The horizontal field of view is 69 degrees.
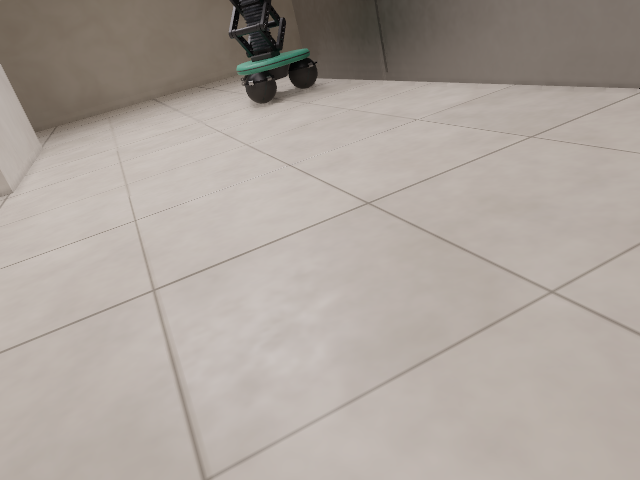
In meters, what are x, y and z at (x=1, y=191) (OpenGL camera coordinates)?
(-1.599, 0.243, -2.331)

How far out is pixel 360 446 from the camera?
53.4 cm

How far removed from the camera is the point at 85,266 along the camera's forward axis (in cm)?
123.0

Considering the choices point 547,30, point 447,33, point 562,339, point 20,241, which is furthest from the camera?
point 447,33

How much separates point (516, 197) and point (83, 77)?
5.50 m

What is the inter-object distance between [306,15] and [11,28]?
3.43 metres

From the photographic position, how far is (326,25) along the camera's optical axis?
3.23 m

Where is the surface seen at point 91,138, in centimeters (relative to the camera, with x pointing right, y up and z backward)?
(-176.5, 78.4, -358.7)

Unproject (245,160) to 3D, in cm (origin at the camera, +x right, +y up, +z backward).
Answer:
(-29.8, 31.7, -185.5)

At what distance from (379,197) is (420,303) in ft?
1.60

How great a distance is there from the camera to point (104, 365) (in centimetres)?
79.9

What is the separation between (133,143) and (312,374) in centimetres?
263.6

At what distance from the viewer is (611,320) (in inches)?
24.40

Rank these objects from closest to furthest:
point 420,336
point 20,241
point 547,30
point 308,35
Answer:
point 420,336, point 20,241, point 547,30, point 308,35

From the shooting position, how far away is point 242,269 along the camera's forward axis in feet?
3.29

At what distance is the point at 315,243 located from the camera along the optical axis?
1.03 meters

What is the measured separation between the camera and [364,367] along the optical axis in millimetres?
648

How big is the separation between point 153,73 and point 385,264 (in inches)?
214.69

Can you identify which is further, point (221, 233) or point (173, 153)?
point (173, 153)

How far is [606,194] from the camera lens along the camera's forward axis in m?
0.93

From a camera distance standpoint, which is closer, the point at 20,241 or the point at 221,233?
the point at 221,233

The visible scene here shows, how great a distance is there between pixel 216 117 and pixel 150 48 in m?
3.02

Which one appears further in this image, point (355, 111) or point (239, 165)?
point (355, 111)
